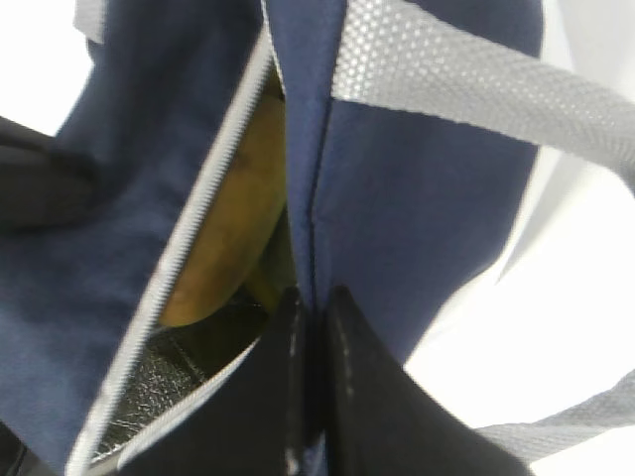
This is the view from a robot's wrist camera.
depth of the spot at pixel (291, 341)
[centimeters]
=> 9.1cm
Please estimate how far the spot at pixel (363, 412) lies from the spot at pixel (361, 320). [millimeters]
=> 30mm
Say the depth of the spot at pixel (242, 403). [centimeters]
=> 7.2cm
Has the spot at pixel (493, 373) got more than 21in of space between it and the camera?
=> no
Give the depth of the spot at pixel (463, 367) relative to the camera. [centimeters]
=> 29.6cm
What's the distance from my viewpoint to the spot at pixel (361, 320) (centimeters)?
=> 9.9cm
